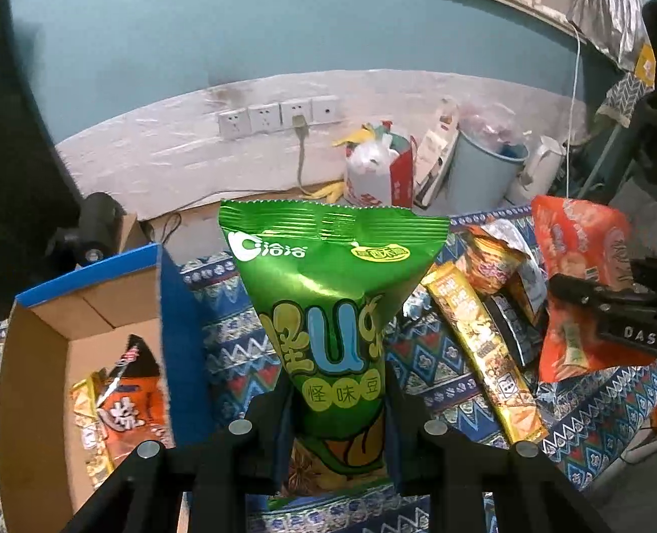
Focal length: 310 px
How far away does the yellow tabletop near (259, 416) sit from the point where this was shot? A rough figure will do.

Not found.

